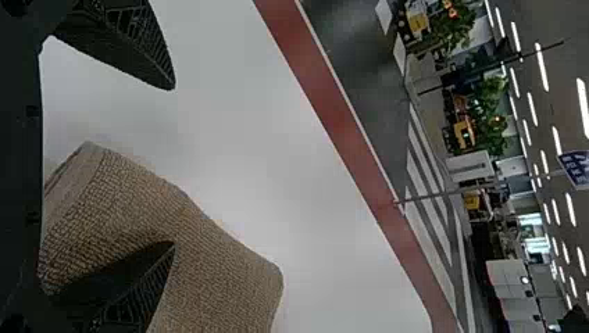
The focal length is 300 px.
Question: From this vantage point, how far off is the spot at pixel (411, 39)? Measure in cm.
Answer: Somewhere near 756.0 cm.

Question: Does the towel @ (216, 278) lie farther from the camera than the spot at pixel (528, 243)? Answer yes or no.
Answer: no

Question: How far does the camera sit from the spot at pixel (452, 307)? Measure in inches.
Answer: About 173.6 in.

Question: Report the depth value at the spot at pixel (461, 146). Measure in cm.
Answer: Somewhere near 778.8 cm.

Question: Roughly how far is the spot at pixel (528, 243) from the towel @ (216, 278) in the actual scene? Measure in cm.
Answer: It's about 981.6 cm.

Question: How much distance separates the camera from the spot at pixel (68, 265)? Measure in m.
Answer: It's roughly 0.148 m from the lens.

